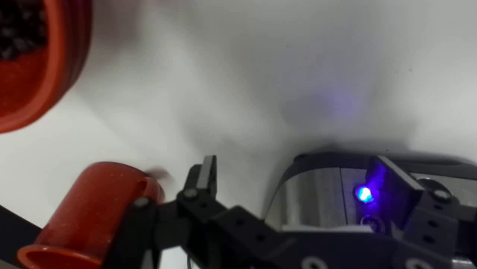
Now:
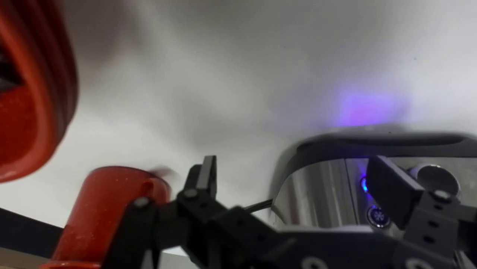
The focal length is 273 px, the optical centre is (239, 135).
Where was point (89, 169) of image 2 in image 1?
[84, 163]
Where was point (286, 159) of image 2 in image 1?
[283, 171]
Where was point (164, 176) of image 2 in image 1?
[159, 179]
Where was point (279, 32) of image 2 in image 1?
[282, 31]
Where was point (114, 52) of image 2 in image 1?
[129, 39]
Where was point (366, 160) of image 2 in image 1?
[362, 170]
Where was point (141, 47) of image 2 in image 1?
[153, 35]
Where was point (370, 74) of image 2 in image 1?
[368, 82]
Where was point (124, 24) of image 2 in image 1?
[141, 11]
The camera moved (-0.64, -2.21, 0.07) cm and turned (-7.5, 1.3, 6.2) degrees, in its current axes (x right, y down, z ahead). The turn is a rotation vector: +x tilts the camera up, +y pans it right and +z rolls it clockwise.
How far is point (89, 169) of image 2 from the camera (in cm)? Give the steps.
Same point in image 1: (84, 163)
Lens distortion: small
Corrected for the turn = (84, 163) rotated by (7.5, -1.3, -6.2) degrees = (79, 144)
Shift in y = 144 - 169 = -25 px
Pixels from centre = 144 - 135 = 9 px
Depth = (focal length × move down - pixels from centre × move ahead) / shift = (273 × (-2.21) - 9 × 0.07) / (-25) = (-603.33 - 0.63) / (-25) = -603.96 / (-25) = 24.2 cm
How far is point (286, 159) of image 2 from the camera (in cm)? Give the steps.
Same point in image 1: (283, 171)
Lens distortion: small
Corrected for the turn = (283, 171) rotated by (7.5, -1.3, -6.2) degrees = (278, 131)
Shift in y = 131 - 159 = -28 px
Pixels from centre = 131 - 135 = -4 px
Depth = (focal length × move down - pixels from centre × move ahead) / shift = (273 × (-2.21) - (-4) × 0.07) / (-28) = (-603.33 - (-0.28)) / (-28) = -603.05 / (-28) = 21.5 cm
